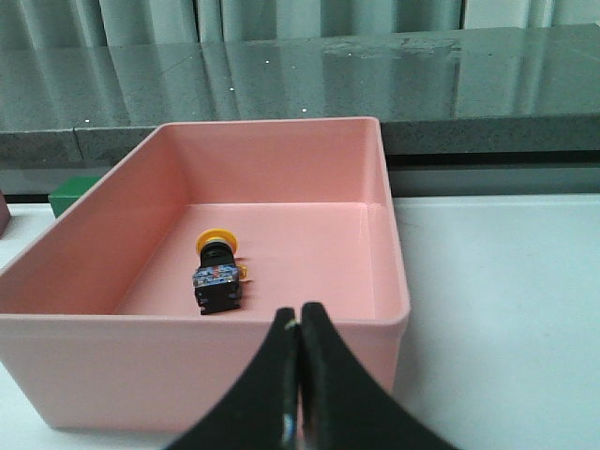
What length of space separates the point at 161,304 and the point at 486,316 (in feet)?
0.87

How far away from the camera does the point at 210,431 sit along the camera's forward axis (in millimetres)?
64

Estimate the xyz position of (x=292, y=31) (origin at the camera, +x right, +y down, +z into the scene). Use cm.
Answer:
(-0.9, -43.4, 110.2)

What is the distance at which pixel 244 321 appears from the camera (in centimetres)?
22.8

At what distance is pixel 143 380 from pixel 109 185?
0.19 meters

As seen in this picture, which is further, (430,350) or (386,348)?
(430,350)

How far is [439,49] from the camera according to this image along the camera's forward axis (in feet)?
2.78

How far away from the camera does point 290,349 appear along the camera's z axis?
0.294 ft

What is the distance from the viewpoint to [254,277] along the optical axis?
0.42 meters

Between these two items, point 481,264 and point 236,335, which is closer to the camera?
point 236,335

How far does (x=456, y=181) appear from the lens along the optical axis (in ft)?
1.77

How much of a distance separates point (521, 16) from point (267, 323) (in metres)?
1.05

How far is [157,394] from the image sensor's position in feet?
0.87

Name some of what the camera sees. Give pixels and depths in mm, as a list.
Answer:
- pink bin (85, 366): 256 mm
- button (217, 274): 377 mm

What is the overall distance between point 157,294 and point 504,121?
389 mm

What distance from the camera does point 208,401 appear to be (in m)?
0.26

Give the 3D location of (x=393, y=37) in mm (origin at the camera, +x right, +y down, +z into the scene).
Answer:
(206, -379, 994)

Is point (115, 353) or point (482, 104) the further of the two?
point (482, 104)
